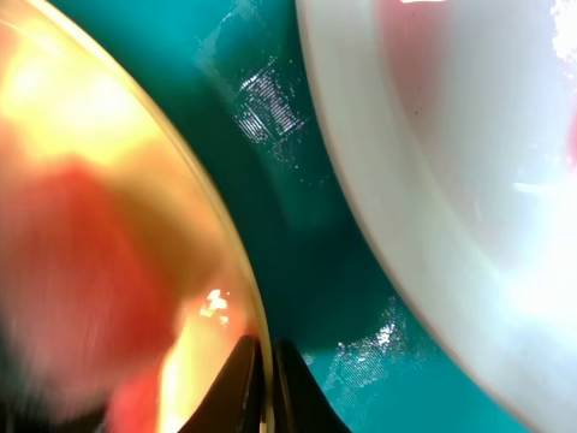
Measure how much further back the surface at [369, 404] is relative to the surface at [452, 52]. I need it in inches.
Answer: 1.1 inches
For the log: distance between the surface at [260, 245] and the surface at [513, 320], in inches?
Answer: 2.3 inches
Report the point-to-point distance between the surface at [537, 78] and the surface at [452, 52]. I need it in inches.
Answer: 0.6 inches
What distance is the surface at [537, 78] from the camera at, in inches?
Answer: 2.9 inches
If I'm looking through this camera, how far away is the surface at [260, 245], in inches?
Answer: 3.5 inches
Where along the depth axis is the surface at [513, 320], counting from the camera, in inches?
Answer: 3.4 inches
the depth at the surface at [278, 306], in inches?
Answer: 3.7 inches
